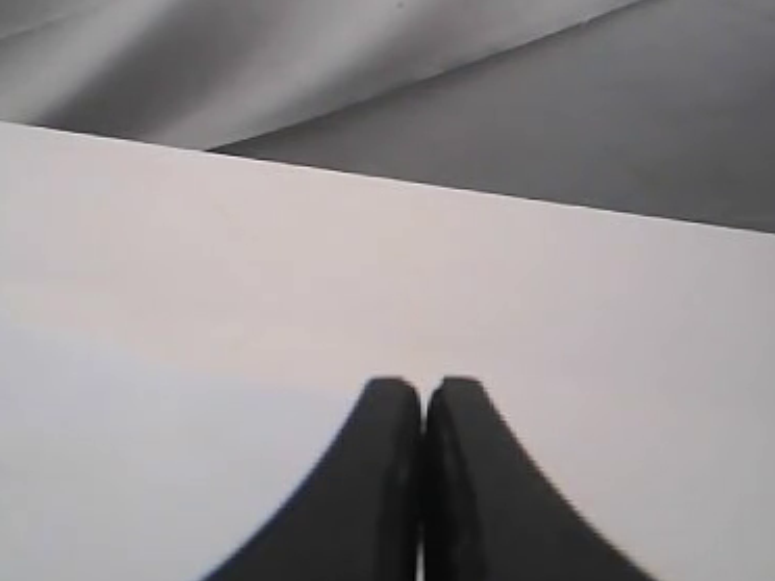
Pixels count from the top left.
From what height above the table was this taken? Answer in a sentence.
The camera is at 11.8 inches.

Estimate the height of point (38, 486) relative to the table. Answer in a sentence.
Its height is 0.0 inches.

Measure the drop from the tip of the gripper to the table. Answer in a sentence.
The drop is 8.7 inches.

